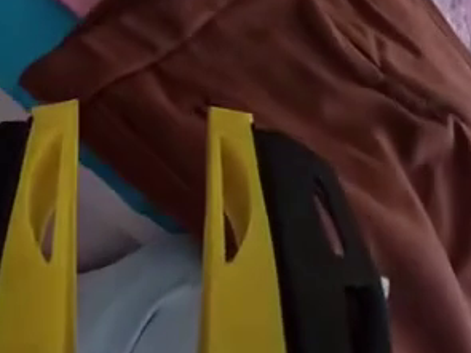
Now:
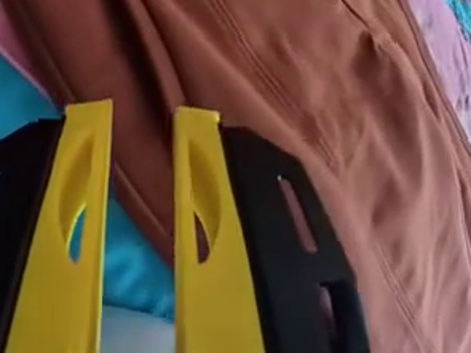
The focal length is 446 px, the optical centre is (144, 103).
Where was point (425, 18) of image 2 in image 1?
out of view
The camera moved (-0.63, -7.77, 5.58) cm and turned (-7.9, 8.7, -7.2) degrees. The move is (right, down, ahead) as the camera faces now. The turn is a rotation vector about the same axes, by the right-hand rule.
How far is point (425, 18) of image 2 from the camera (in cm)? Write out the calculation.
In image 1: out of view, so can't triangulate
Estimated depth: about 62.0 cm
